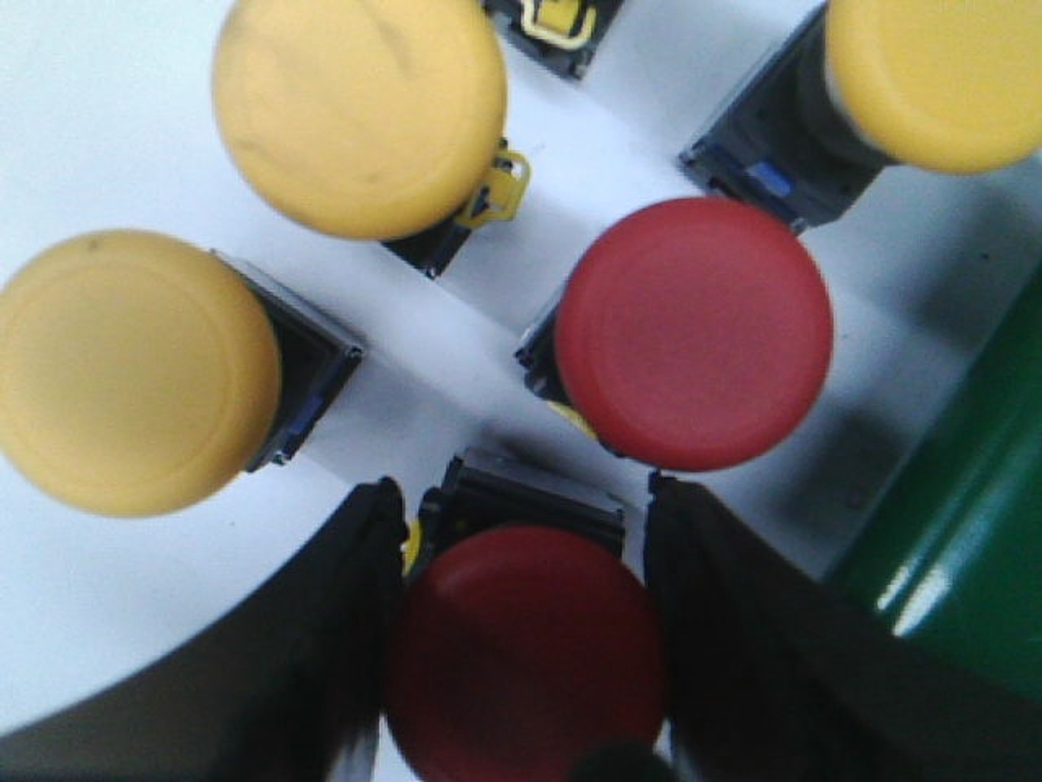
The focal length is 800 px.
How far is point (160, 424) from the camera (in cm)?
10.4
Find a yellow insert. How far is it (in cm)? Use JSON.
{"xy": [142, 375], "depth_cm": 10.4}
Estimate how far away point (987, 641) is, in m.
0.119
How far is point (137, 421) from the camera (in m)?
0.104
